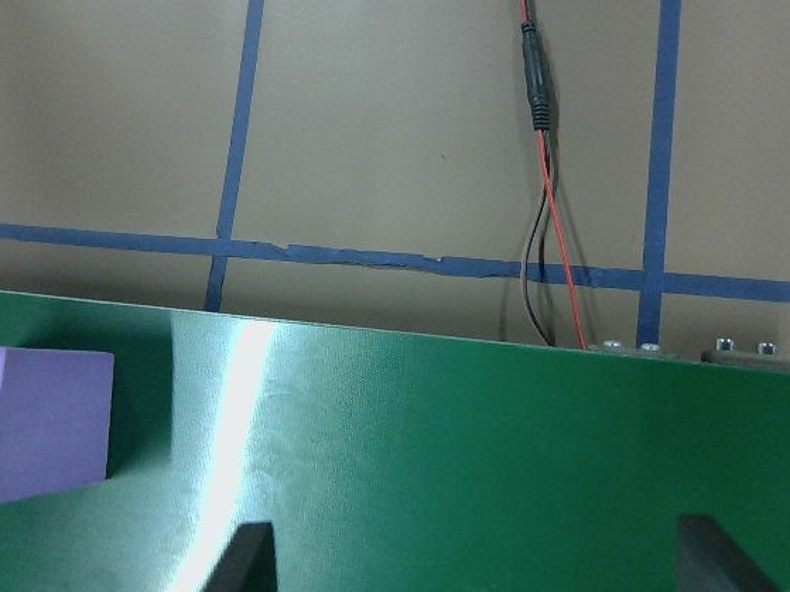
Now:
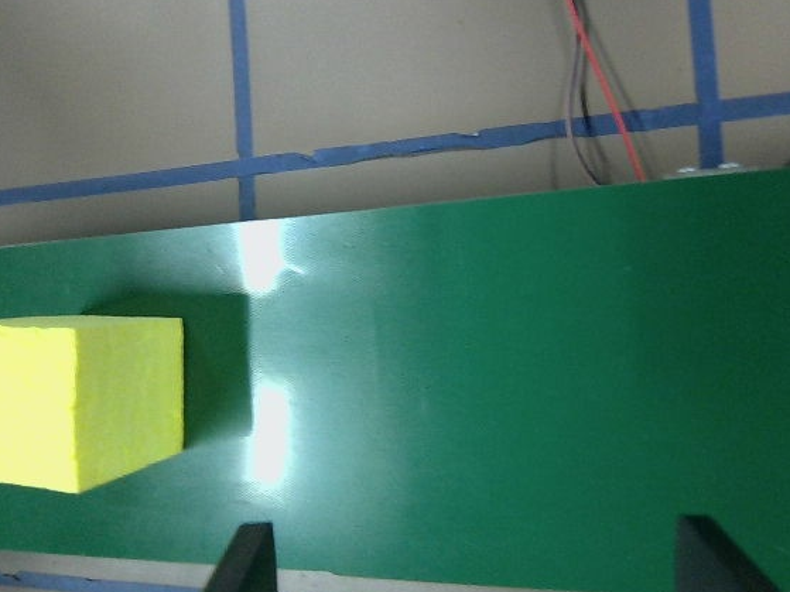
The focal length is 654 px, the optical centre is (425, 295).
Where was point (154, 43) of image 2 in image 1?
[160, 116]
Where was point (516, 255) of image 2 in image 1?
[445, 392]
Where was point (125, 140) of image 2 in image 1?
[113, 200]
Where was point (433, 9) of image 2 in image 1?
[420, 138]
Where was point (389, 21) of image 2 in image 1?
[378, 141]
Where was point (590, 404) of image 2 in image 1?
[489, 550]
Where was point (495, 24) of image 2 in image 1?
[473, 164]
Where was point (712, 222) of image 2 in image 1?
[626, 398]
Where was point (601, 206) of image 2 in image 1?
[528, 363]
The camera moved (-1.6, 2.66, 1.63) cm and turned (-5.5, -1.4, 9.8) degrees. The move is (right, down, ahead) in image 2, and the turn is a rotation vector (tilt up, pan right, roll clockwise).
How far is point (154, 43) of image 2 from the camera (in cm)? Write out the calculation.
In image 1: (160, 116)
Lens distortion: small
With the camera's turn undone = (160, 116) rotated by (5.5, 1.4, -9.8) degrees = (139, 97)
Disparity in y = 97 - 43 = 54 px
Pixels from centre = 97 - 295 = -198 px
Depth = (focal length * move down - pixels from centre * move ahead) / disparity = (654 * 2.66 - (-198) * 1.63) / 54 = (1739.64 - (-322.74)) / 54 = 2062.38 / 54 = 38.2 cm
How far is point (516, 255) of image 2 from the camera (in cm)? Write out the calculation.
In image 1: (445, 392)
Lens distortion: small
With the camera's turn undone = (445, 392) rotated by (5.5, 1.4, -9.8) degrees = (471, 323)
Disparity in y = 323 - 255 = 68 px
Pixels from centre = 323 - 295 = 28 px
Depth = (focal length * move down - pixels from centre * move ahead) / disparity = (654 * 2.66 - 28 * 1.63) / 68 = (1739.64 - 45.64) / 68 = 1694 / 68 = 24.9 cm
